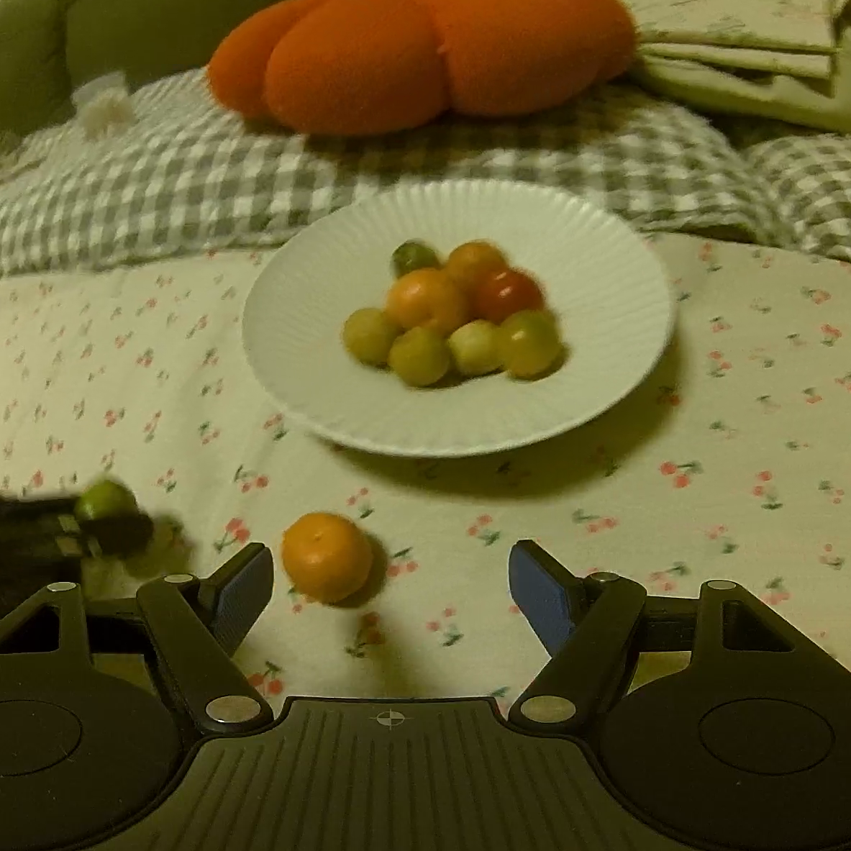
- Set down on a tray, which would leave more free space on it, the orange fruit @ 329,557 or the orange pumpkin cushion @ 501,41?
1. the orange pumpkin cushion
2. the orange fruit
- 2
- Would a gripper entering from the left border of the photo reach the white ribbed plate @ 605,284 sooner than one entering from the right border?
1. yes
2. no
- 2
